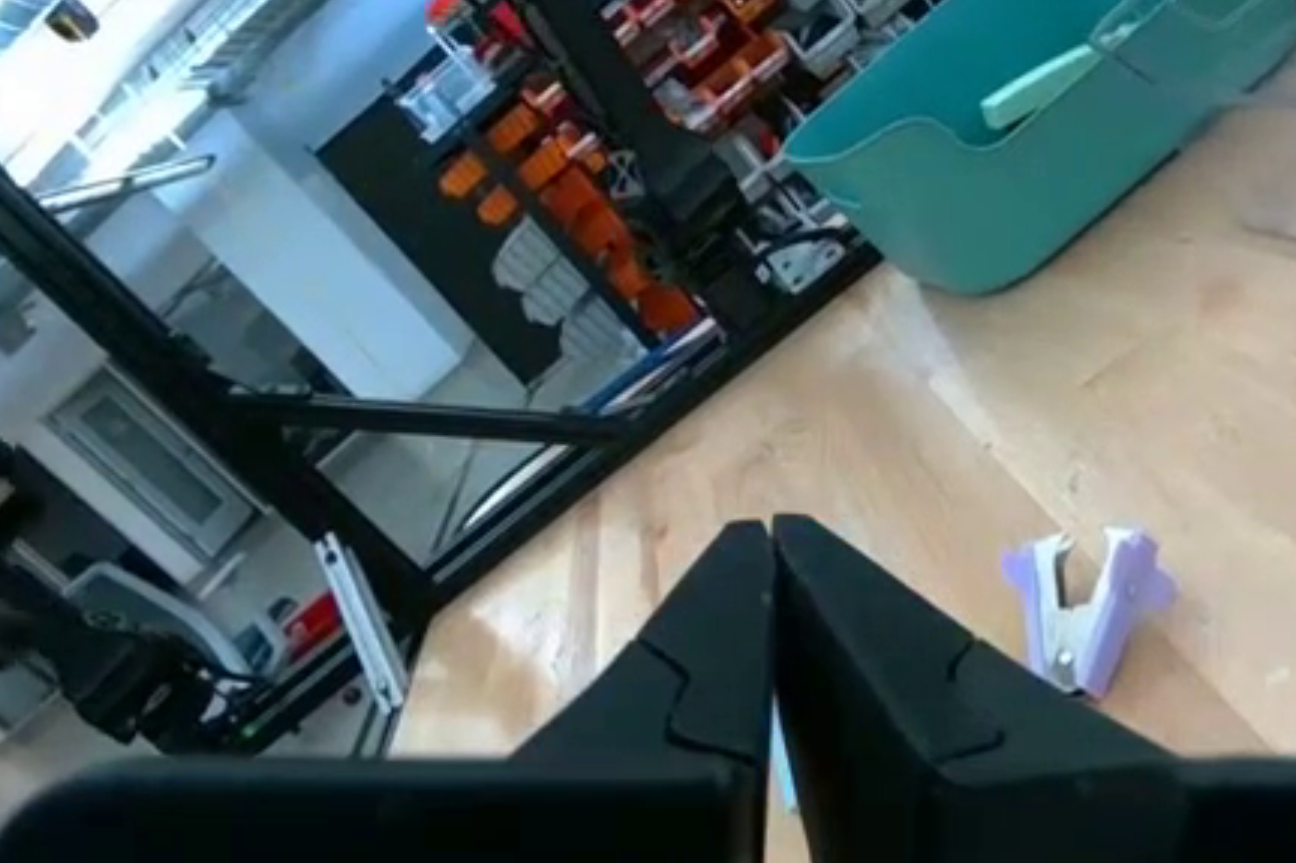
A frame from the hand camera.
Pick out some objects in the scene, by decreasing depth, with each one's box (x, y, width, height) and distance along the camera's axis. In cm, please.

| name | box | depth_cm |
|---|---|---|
| orange storage bin | [439, 150, 48, 48] | 283.0 |
| orange storage bin | [734, 33, 57, 51] | 231.2 |
| purple and white clip | [1001, 526, 175, 172] | 29.8 |

